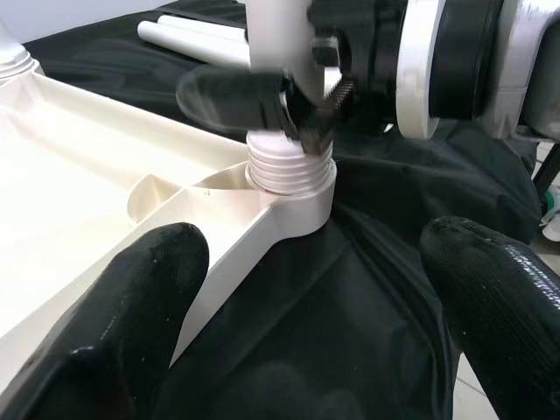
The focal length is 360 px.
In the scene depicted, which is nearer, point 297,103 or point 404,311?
point 297,103

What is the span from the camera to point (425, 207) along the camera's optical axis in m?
0.244

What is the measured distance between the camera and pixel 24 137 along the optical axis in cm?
29.7

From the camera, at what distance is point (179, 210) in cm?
21.5

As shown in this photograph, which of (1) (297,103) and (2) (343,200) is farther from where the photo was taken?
(2) (343,200)

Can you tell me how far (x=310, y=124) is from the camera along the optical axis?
0.442ft

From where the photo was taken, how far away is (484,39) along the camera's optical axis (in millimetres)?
109

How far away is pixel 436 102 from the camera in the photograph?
4.87 inches

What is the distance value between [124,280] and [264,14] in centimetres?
12.3

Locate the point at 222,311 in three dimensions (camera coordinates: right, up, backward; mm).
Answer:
(-34, -57, -199)

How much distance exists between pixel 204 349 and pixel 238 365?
2.0cm

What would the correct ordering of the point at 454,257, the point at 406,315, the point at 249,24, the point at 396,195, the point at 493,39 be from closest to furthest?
the point at 454,257, the point at 493,39, the point at 249,24, the point at 406,315, the point at 396,195

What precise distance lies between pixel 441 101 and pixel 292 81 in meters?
0.053

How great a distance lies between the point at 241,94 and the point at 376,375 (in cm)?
14.7

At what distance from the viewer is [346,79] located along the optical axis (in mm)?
134

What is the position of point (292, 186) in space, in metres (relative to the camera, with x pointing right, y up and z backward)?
(0.006, 0.013, -0.199)

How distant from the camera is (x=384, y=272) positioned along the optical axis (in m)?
0.215

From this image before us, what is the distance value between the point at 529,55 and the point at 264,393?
0.562ft

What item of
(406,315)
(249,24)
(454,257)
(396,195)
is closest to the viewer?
(454,257)

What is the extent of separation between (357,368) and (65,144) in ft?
0.867

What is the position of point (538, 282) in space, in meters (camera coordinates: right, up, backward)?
(0.046, -0.013, -0.063)

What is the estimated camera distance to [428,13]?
0.112 meters

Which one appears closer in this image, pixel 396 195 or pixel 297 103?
pixel 297 103
